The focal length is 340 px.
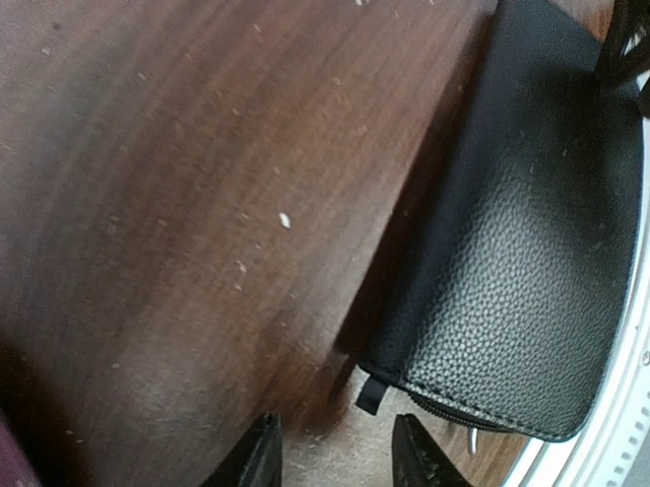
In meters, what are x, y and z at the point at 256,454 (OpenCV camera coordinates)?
(-0.018, 0.047, 0.070)

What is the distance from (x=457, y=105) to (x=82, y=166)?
17.1cm

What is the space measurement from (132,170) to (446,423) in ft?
0.553

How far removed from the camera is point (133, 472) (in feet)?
0.350

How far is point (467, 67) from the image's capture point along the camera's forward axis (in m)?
0.149

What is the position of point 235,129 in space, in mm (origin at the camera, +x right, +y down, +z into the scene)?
(-39, -50, 127)

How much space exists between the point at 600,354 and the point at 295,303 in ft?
0.418

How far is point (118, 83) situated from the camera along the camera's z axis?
11.9 centimetres

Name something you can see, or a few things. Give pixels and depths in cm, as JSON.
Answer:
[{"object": "near-edge case", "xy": [528, 255], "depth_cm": 10.9}]

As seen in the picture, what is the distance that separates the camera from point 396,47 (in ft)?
0.468

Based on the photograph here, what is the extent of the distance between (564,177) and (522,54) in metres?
0.065

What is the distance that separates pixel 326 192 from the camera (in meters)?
0.131

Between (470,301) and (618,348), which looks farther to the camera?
(618,348)

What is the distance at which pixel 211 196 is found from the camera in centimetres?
12.3

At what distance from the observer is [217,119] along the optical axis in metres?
0.126

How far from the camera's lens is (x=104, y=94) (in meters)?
0.118

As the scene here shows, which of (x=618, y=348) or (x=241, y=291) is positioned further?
(x=618, y=348)

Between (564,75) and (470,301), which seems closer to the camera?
(470,301)
